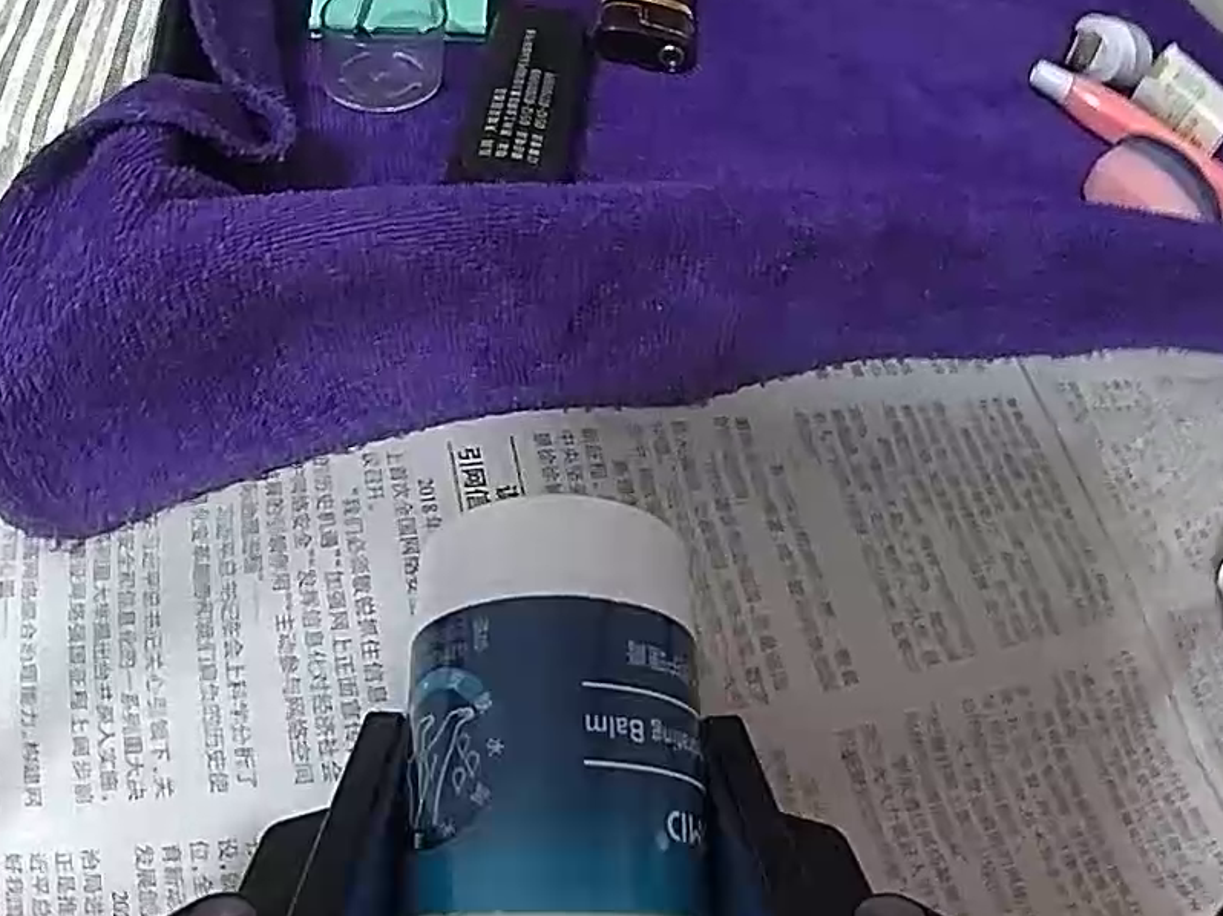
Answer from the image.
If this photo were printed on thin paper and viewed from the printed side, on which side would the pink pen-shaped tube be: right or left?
right
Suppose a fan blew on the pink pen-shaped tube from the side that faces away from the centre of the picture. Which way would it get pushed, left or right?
left
